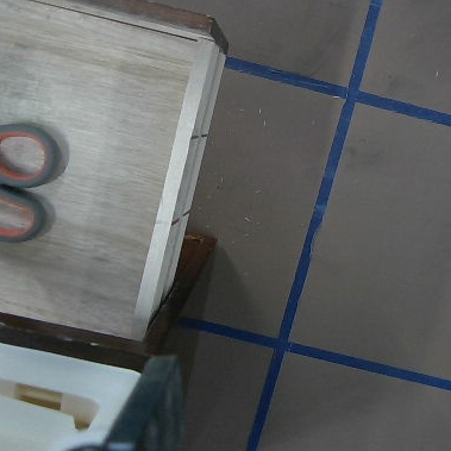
Say whether the handle at (x=17, y=218) is less than 62 cm from the pincer tips.
Answer:
yes
